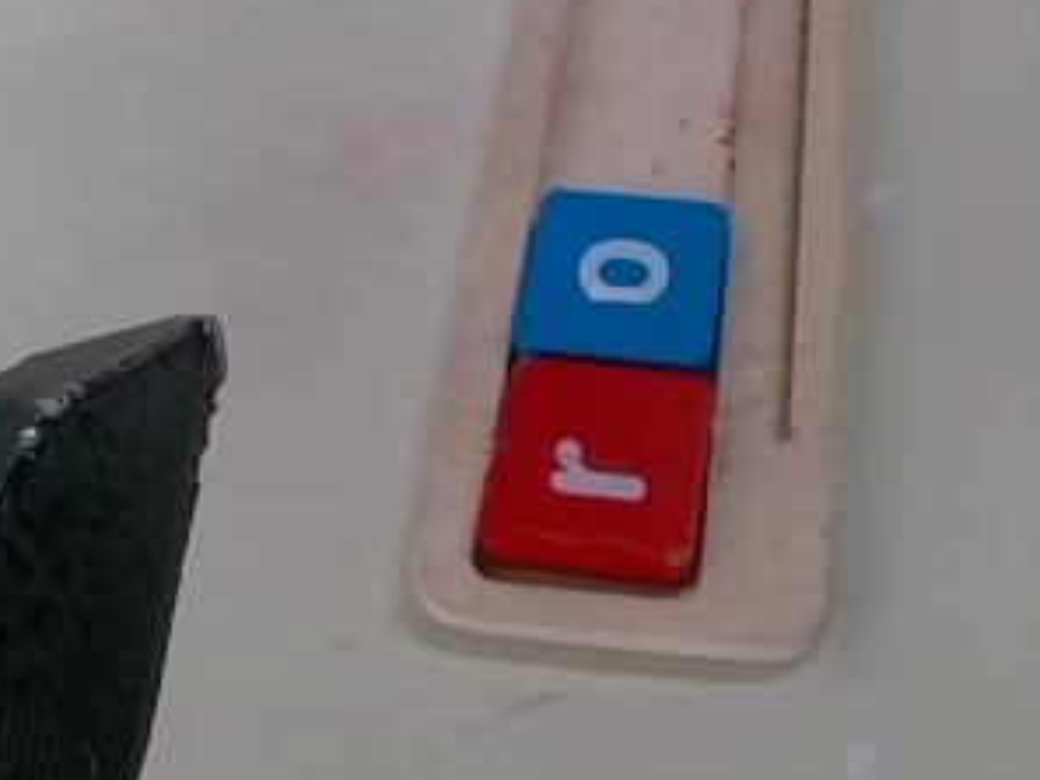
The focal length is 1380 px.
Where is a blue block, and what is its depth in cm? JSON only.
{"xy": [625, 267], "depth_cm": 21.5}
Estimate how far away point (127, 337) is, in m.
0.092
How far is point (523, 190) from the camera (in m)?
0.227
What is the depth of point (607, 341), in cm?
20.9
